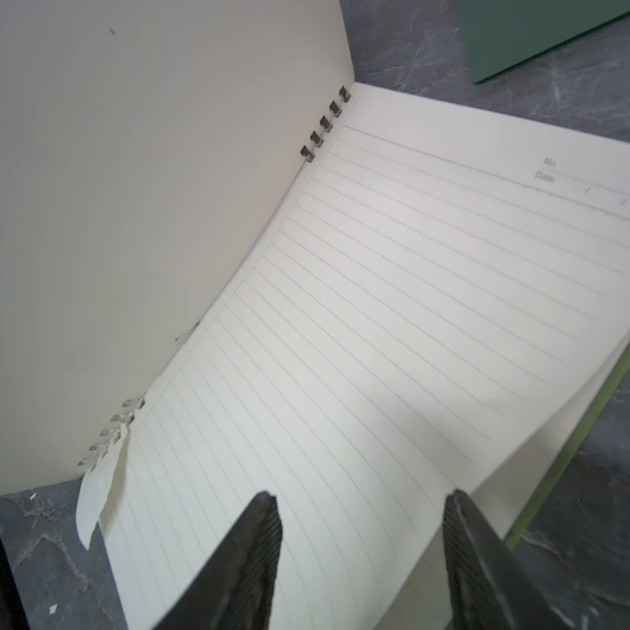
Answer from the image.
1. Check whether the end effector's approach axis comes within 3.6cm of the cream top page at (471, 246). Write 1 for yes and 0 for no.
0
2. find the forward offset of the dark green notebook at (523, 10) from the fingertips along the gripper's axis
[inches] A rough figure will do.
6in
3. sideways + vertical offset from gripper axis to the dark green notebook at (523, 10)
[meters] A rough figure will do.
right by 0.08m, up by 0.13m
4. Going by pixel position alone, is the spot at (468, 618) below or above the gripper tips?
below
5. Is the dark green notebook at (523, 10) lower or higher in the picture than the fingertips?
higher
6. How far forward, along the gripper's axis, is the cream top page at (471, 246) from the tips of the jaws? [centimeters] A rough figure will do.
8cm
